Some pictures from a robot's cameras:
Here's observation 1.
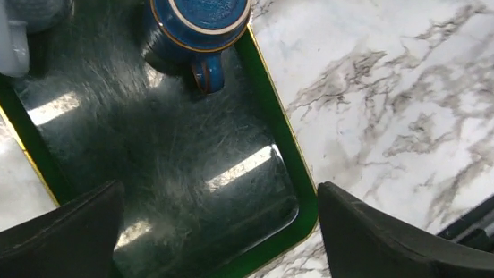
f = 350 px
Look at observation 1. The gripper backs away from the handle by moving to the right.
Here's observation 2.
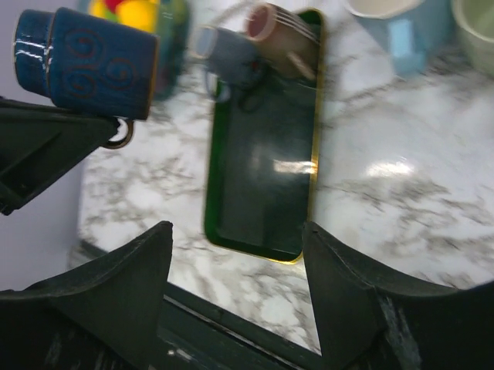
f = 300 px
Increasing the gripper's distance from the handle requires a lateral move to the left.
